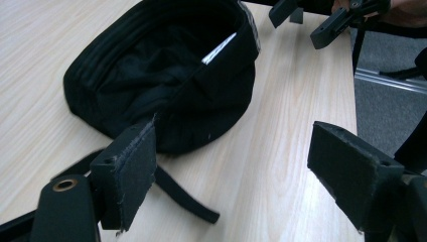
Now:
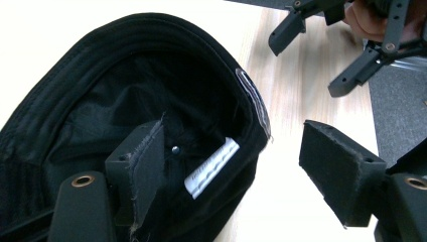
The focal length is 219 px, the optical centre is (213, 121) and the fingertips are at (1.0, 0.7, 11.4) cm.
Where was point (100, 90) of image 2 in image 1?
[140, 47]
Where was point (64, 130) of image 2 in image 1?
[112, 72]
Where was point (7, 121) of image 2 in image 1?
[79, 55]
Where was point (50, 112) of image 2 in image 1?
[106, 55]
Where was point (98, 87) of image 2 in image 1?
[139, 44]
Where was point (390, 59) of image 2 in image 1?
[355, 15]
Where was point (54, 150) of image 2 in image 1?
[104, 85]
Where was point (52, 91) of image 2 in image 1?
[110, 40]
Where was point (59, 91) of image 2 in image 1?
[115, 40]
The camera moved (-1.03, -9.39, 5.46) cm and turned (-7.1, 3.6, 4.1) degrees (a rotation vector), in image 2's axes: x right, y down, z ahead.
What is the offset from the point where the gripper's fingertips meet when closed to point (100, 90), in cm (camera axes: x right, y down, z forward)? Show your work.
In image 1: (140, 47)
Lens distortion: small
Corrected for the turn = (140, 47) rotated by (7.1, -3.6, -4.1) degrees = (114, 19)
Disparity in y = 19 - 90 = -71 px
Pixels from centre = 19 - 121 = -102 px
Depth = (focal length * move down - pixels from centre * move ahead) / disparity = (219 * (-9.39) - (-102) * 5.46) / (-71) = (-2056.41 - (-556.92)) / (-71) = -1499.49 / (-71) = 21.1 cm
Right of the camera = (x - centre x) * depth / focal length = (100 - 213) * 21.1 / 219 = -10.9 cm
Down from the camera = (y - centre y) * depth / focal length = (90 - 121) * 21.1 / 219 = -3.0 cm
From the fingertips = (right, down, depth) - fingertips = (-10.9, -3.0, 21.1) - (1.0, 0.7, 11.4) = (-11.9, -3.7, 9.7) cm
Is that point where the fingertips would close? no
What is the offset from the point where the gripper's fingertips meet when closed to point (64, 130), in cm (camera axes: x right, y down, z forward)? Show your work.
In image 1: (112, 72)
Lens distortion: small
Corrected for the turn = (112, 72) rotated by (7.1, -3.6, -4.1) degrees = (86, 49)
Disparity in y = 49 - 130 = -81 px
Pixels from centre = 49 - 121 = -72 px
Depth = (focal length * move down - pixels from centre * move ahead) / disparity = (219 * (-9.39) - (-72) * 5.46) / (-81) = (-2056.41 - (-393.12)) / (-81) = -1663.29 / (-81) = 20.5 cm
Right of the camera = (x - centre x) * depth / focal length = (64 - 213) * 20.5 / 219 = -13.9 cm
Down from the camera = (y - centre y) * depth / focal length = (130 - 121) * 20.5 / 219 = 0.8 cm
From the fingertips = (right, down, depth) - fingertips = (-13.9, 0.8, 20.5) - (1.0, 0.7, 11.4) = (-14.9, 0.1, 9.1) cm
Is that point where the fingertips would close? no
